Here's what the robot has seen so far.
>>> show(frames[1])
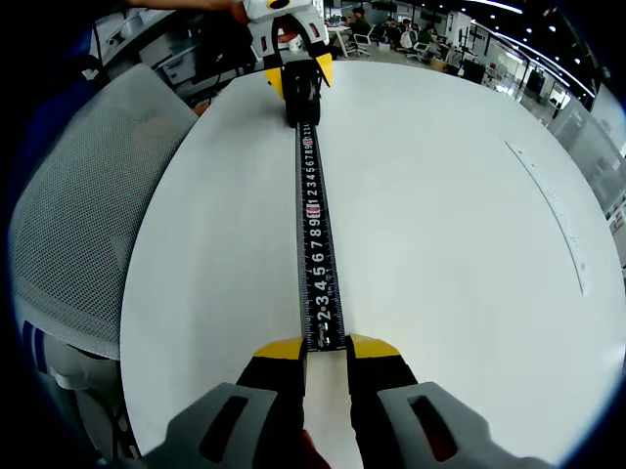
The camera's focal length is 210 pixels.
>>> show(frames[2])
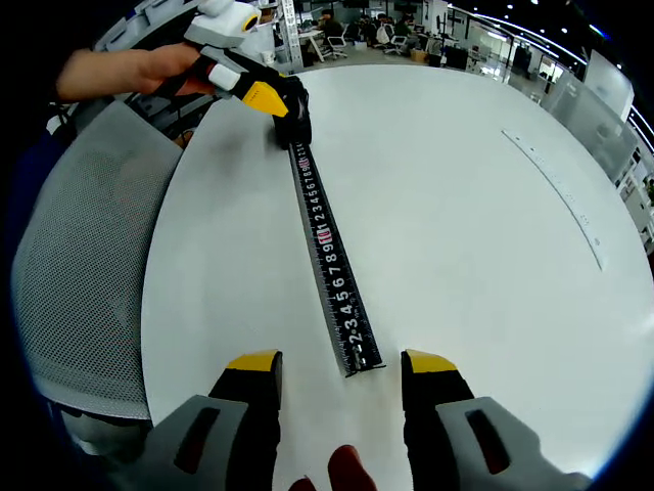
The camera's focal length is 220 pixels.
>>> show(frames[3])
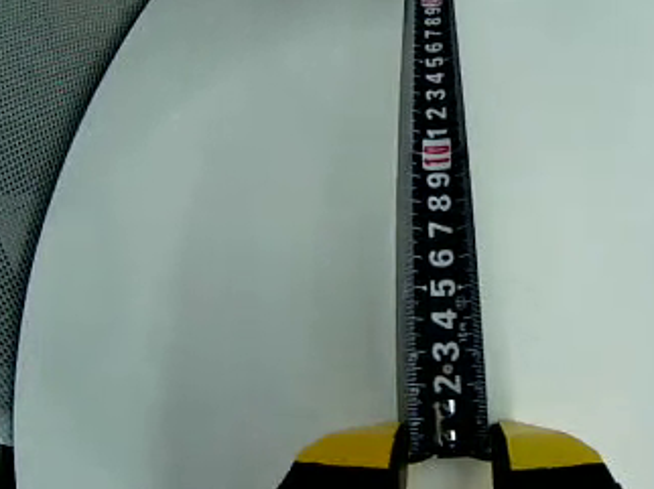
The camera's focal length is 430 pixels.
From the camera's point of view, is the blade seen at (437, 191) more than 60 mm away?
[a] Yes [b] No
[a] Yes
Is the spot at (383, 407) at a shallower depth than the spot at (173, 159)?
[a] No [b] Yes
[b] Yes
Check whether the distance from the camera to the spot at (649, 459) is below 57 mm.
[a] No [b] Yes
[a] No
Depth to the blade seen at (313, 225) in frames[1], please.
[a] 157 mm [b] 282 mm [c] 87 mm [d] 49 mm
[a] 157 mm
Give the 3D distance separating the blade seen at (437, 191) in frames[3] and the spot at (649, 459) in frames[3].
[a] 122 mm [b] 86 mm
[a] 122 mm
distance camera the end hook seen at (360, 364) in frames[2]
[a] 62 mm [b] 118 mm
[b] 118 mm
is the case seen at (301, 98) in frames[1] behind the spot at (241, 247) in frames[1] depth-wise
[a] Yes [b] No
[a] Yes
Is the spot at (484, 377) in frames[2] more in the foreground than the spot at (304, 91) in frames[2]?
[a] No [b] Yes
[b] Yes
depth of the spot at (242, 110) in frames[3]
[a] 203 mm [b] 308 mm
[a] 203 mm
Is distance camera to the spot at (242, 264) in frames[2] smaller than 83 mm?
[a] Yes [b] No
[b] No
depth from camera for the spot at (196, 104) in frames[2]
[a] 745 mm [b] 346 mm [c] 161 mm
[a] 745 mm
